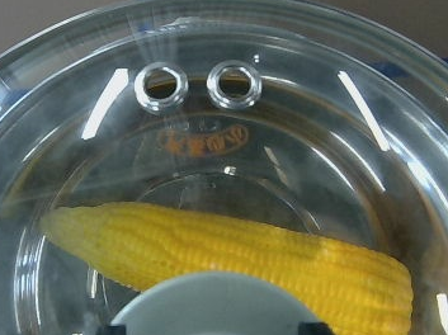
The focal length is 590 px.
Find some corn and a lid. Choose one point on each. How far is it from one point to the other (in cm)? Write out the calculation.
Corn: pixel (141, 245), depth ≈ 27.4 cm
Lid: pixel (245, 99), depth ≈ 26.5 cm
Offset across the image ≈ 8.3 cm
Depth offset = 27.4 - 26.5 = 0.9 cm
Total distance = sqrt(offset across the image^2 + depth offset^2) = sqrt(8.3^2 + 0.9^2) = 8.3 cm
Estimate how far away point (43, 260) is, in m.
0.277
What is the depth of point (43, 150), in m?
0.258
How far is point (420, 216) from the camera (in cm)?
25.9
